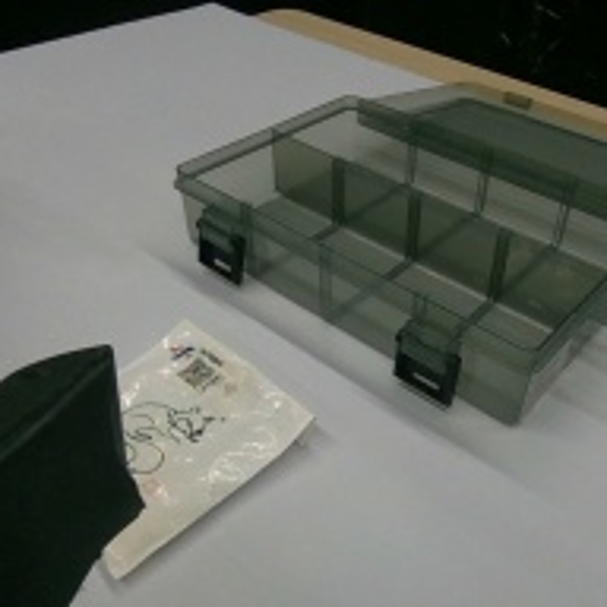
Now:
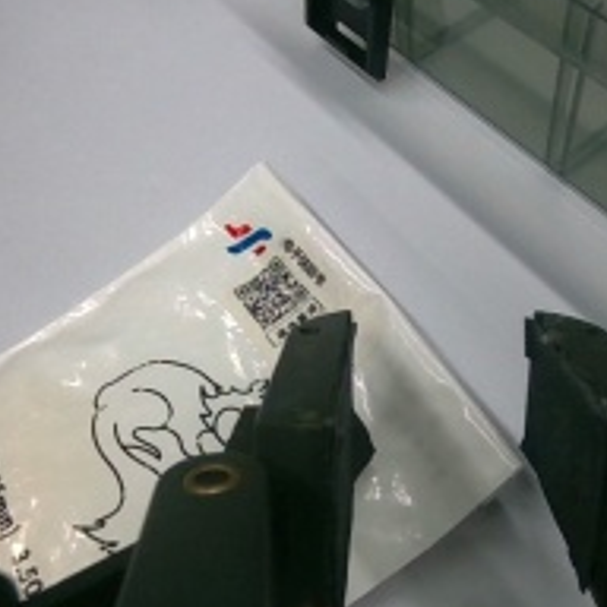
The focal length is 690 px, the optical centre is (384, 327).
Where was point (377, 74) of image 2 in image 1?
[237, 283]
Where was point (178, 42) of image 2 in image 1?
[125, 272]
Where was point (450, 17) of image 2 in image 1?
[272, 256]
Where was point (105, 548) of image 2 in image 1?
[131, 472]
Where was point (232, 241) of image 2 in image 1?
[174, 353]
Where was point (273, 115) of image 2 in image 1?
[184, 303]
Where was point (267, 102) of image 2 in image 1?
[180, 298]
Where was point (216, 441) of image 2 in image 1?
[178, 430]
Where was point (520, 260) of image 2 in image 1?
[312, 356]
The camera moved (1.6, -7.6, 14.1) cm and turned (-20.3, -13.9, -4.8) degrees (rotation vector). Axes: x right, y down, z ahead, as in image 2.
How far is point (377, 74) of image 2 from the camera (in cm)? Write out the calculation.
In image 1: (237, 283)
Lens distortion: small
With the camera's turn undone = (237, 283) rotated by (20.3, 13.9, 4.8) degrees = (418, 17)
Parallax in y = 17 - 74 = -57 px
Pixels from centre = 17 - 327 = -310 px
Depth = (focal length · move down - pixels from centre · move ahead) / parallax = (690 · (-7.6) - (-310) · 14.1) / (-57) = (-5244 - (-4371)) / (-57) = -873 / (-57) = 15.3 cm
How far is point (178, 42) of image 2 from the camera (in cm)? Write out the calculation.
In image 1: (125, 272)
Lens distortion: small
With the camera's turn undone = (125, 272) rotated by (20.3, 13.9, 4.8) degrees = (305, 2)
Parallax in x = 305 - 178 = 127 px
Pixels from centre = 305 - 384 = -79 px
Depth = (focal length · move right - pixels from centre · move ahead) / parallax = (690 · 1.6 - (-79) · 14.1) / 127 = (1104 - (-1113.9)) / 127 = 2217.9 / 127 = 17.5 cm
